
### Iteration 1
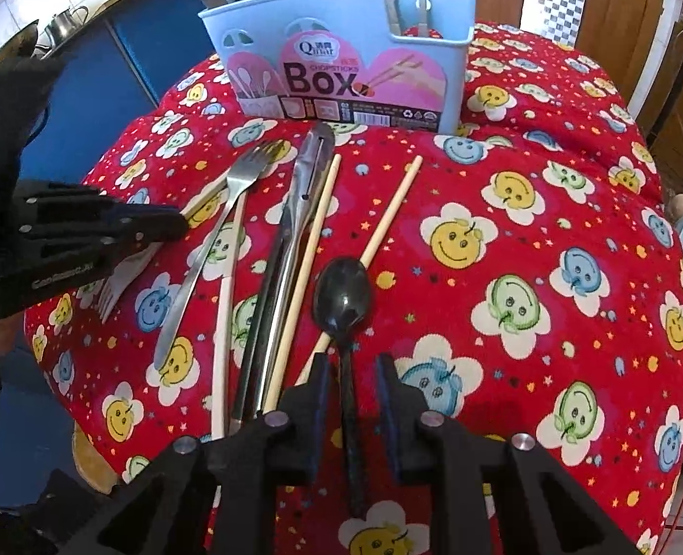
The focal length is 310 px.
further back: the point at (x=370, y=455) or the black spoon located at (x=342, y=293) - the black spoon located at (x=342, y=293)

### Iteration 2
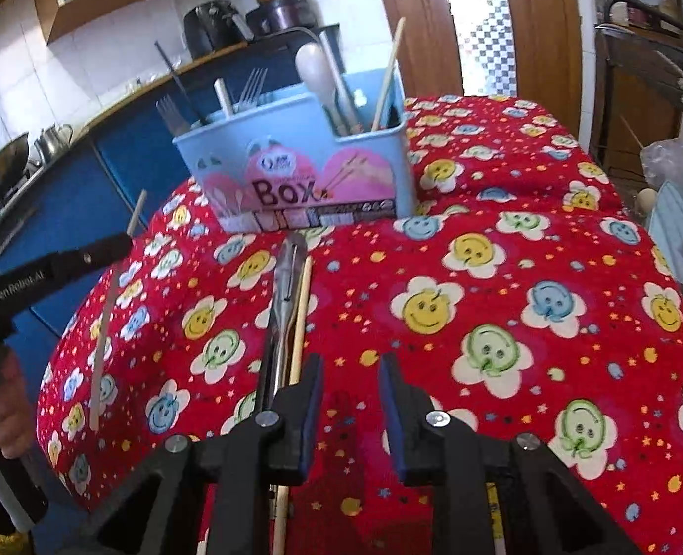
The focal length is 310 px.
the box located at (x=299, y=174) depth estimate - 8.4in

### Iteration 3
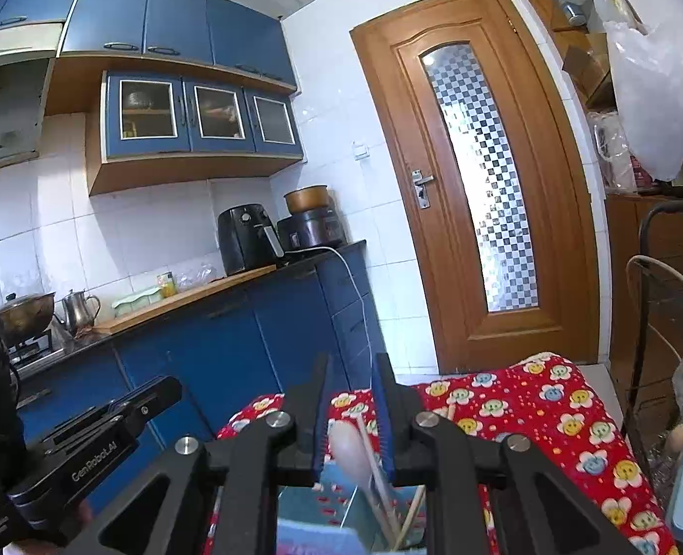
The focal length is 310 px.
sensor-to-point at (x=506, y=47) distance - 35.9in
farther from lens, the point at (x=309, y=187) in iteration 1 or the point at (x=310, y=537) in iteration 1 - the point at (x=309, y=187) in iteration 1
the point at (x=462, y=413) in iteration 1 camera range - 4.2in
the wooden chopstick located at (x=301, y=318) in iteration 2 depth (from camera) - 7.0in
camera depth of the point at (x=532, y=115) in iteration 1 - 7.2in
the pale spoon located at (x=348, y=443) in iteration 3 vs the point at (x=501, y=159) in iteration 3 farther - the point at (x=501, y=159) in iteration 3
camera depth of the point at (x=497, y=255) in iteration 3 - 48.2in
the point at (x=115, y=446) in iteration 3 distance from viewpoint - 3.8in
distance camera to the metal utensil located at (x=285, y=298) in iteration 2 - 7.3in
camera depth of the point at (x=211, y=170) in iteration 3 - 50.7in
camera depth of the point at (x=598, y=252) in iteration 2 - 5.8in
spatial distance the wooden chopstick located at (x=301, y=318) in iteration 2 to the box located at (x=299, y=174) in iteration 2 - 4.2in
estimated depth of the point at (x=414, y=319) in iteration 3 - 60.2in
